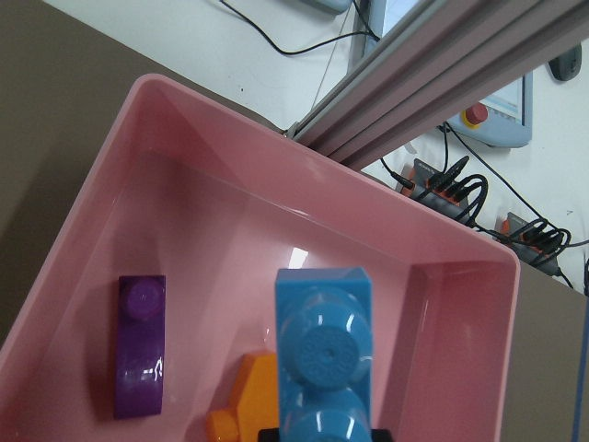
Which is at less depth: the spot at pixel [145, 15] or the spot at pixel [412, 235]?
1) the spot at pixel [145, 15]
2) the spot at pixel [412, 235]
2
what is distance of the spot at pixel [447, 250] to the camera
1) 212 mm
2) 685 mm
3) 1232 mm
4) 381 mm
4
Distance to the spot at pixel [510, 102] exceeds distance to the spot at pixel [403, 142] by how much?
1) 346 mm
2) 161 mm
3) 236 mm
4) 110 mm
1
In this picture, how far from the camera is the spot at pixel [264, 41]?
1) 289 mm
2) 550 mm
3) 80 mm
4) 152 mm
2
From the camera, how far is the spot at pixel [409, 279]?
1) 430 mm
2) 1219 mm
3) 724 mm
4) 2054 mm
1
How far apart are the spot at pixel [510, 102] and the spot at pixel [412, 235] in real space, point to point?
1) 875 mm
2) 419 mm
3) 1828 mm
2
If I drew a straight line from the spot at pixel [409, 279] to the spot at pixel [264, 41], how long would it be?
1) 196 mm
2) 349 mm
2
